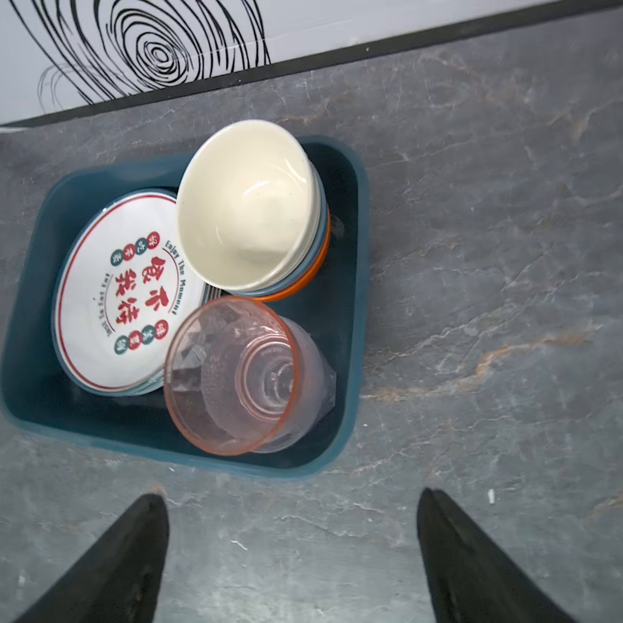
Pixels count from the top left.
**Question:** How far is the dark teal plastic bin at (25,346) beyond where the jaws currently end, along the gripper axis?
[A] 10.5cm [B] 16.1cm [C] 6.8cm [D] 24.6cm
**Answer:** [D]

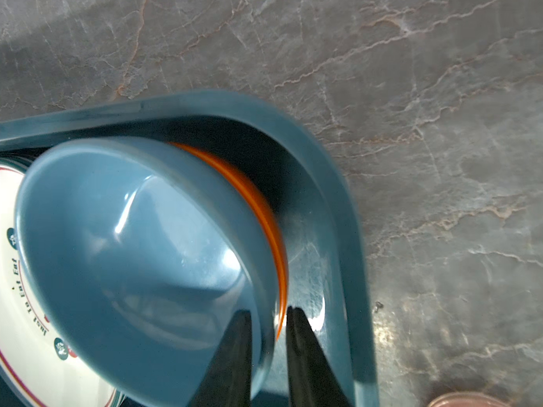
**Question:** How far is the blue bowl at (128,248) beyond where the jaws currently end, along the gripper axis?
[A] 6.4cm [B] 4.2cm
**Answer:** [B]

